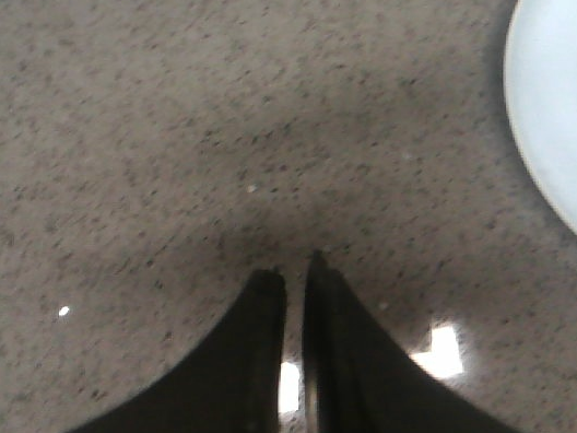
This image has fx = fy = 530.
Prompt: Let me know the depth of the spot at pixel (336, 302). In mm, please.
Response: Estimated at 102 mm.

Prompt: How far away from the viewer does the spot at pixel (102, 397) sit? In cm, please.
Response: Approximately 23.4 cm.

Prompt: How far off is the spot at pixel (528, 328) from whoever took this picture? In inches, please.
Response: 8.8 in from the camera.

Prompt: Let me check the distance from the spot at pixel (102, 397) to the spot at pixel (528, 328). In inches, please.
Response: roughly 7.1 in

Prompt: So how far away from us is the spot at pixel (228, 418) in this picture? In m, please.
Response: Somewhere near 0.065 m.

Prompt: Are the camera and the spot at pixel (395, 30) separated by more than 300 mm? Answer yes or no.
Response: No.

